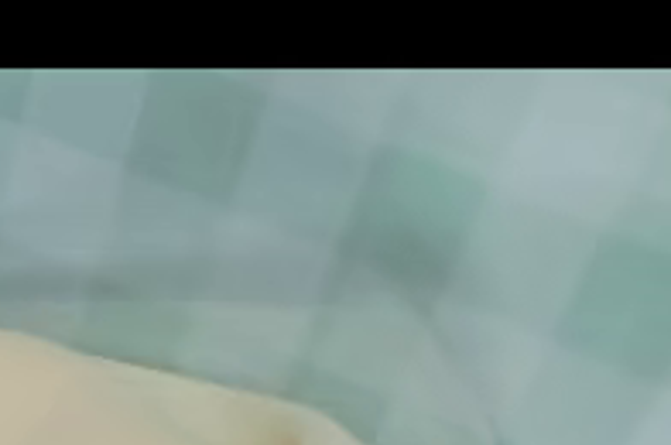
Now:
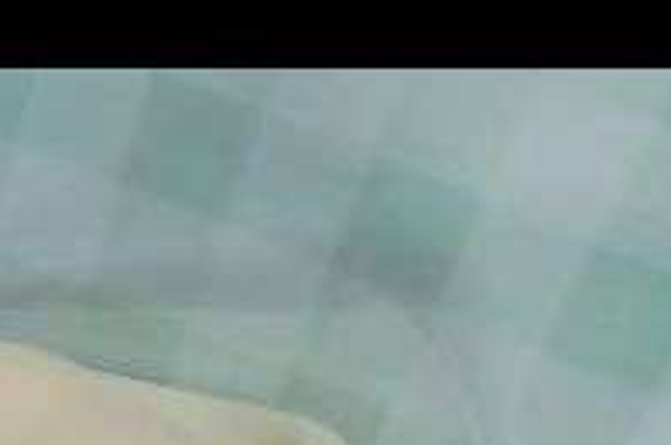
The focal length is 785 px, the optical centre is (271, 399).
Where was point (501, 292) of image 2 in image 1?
[505, 282]
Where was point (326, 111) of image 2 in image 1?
[330, 99]
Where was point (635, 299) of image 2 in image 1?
[639, 288]
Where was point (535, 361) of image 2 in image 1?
[539, 350]
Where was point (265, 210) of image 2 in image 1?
[268, 199]
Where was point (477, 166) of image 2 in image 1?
[481, 154]
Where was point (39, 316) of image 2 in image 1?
[41, 306]
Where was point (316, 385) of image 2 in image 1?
[319, 374]
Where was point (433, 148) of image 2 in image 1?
[437, 137]
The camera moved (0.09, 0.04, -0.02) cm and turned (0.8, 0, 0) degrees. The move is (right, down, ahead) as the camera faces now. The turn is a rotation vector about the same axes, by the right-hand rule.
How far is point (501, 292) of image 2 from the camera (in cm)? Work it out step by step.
In image 1: (505, 282)
Lens distortion: small
Corrected for the turn = (505, 282) rotated by (-0.8, 0, 0) degrees = (505, 293)
Parallax in x = 505 − 501 = 4 px, too small to triangulate
Estimated depth ≈ 26.3 cm
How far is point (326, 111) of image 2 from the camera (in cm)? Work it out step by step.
In image 1: (330, 99)
Lens distortion: small
Corrected for the turn = (330, 99) rotated by (-0.8, 0, 0) degrees = (330, 111)
Parallax in x = 330 − 326 = 4 px, too small to triangulate
Estimated depth ≈ 25.5 cm
